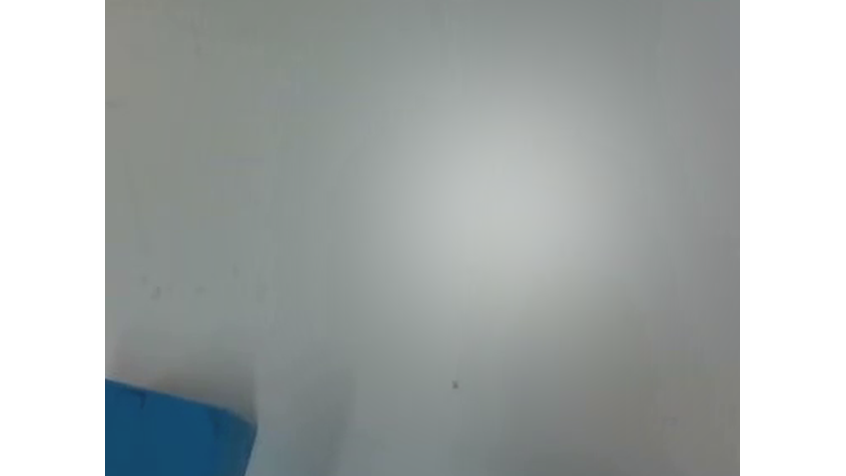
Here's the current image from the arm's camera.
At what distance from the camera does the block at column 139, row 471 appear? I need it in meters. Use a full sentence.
The picture puts the block at column 139, row 471 at a depth of 0.291 metres.
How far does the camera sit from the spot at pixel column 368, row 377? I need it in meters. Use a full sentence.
Along the camera's viewing axis, the spot at pixel column 368, row 377 is 0.346 metres out.
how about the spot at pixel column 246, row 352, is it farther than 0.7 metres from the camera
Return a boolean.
False
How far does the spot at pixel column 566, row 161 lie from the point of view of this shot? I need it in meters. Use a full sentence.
From the viewpoint of this photo, the spot at pixel column 566, row 161 is 0.369 metres away.
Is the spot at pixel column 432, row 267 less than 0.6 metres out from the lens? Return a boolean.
True
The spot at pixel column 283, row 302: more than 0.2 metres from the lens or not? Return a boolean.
True
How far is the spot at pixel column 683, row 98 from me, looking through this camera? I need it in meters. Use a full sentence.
The spot at pixel column 683, row 98 has a depth from the camera of 0.374 metres.
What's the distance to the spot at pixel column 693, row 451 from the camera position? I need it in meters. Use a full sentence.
In this image, the depth of the spot at pixel column 693, row 451 is roughly 0.334 metres.
